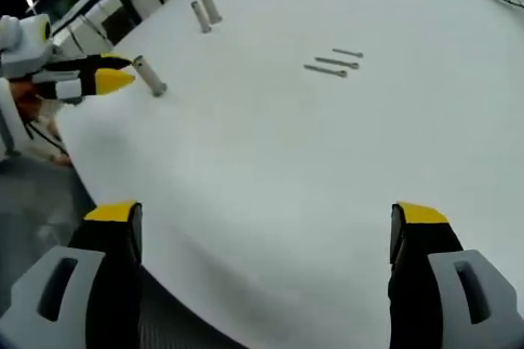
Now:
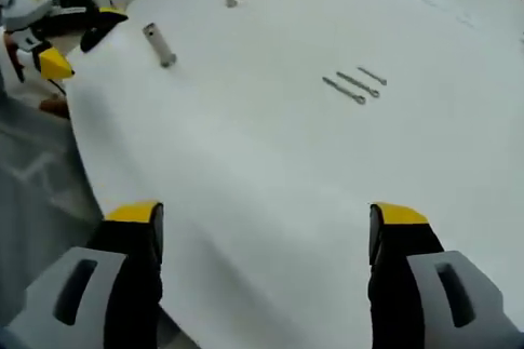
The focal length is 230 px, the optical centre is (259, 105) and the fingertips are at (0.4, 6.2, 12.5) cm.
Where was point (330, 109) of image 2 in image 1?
[317, 88]
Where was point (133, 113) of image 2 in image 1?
[135, 141]
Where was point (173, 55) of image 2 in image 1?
[163, 84]
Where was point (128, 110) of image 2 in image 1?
[129, 140]
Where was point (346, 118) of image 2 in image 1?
[331, 95]
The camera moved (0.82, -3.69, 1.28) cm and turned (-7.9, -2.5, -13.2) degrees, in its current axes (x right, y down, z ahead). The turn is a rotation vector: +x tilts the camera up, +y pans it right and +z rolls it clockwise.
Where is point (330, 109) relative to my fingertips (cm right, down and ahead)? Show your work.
Same point in image 1: (317, 88)
Lens distortion: small
Corrected for the turn = (317, 88) rotated by (7.9, 2.5, 13.2) degrees = (335, 71)
Parallax in y = 71 - 109 = -38 px
Pixels from centre = 71 - 105 = -34 px
Depth = (focal length * move down - pixels from centre * move ahead) / parallax = (230 * (-3.69) - (-34) * 1.28) / (-38) = (-848.7 - (-43.52)) / (-38) = -805.18 / (-38) = 21.2 cm
Right of the camera ≈ 6.8 cm
Down from the camera ≈ 0.3 cm
Offset = (right, down, depth) - fingertips = (6.8, 0.3, 21.2) - (0.4, 6.2, 12.5) = (6.4, -5.9, 8.7) cm
Between the fingers? no
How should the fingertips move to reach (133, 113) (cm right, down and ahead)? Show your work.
Same point in image 1: (135, 141)
Lens distortion: noticeable, but triangulation still works here
Corrected for the turn = (135, 141) rotated by (7.9, 2.5, 13.2) degrees = (147, 82)
Parallax in y = 82 - 113 = -31 px
Pixels from centre = 82 - 105 = -23 px
Depth = (focal length * move down - pixels from centre * move ahead) / parallax = (230 * (-3.69) - (-23) * 1.28) / (-31) = (-848.7 - (-29.44)) / (-31) = -819.26 / (-31) = 26.4 cm
Right of the camera ≈ -16.1 cm
Down from the camera ≈ 1.1 cm
Offset = (right, down, depth) - fingertips = (-16.1, 1.1, 26.4) - (0.4, 6.2, 12.5) = (-16.5, -5.1, 13.9) cm
Between the fingers? no
